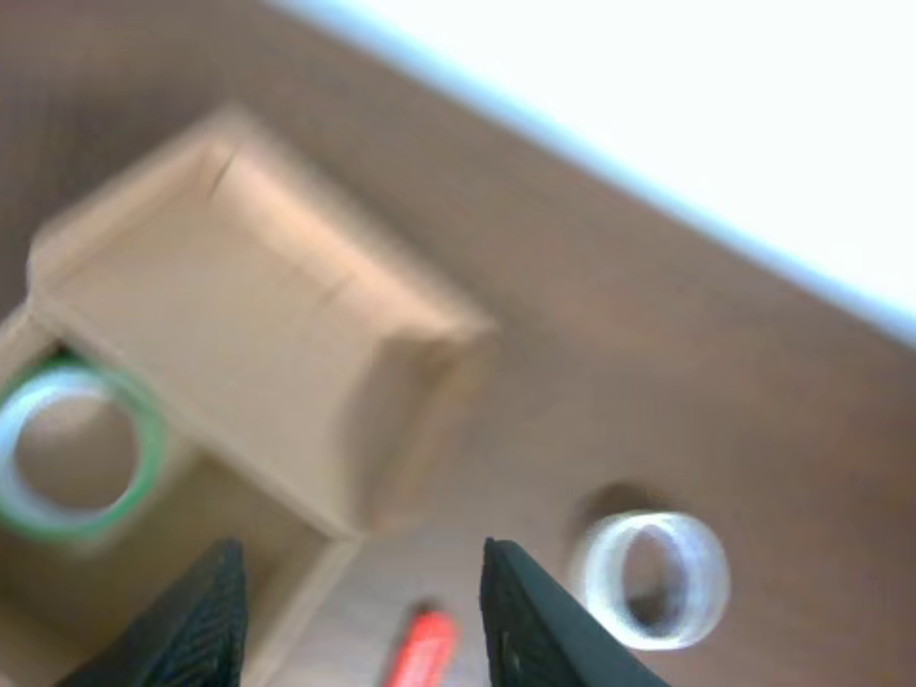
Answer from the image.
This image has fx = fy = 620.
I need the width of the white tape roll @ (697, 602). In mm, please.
97 mm

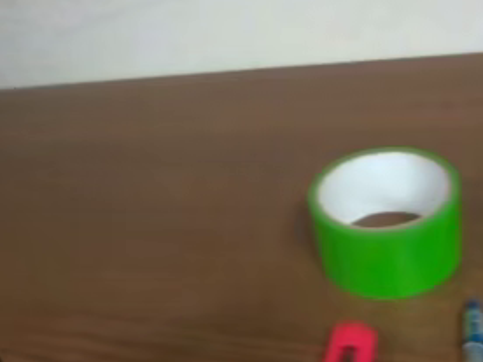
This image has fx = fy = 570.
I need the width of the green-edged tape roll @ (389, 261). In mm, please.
82 mm

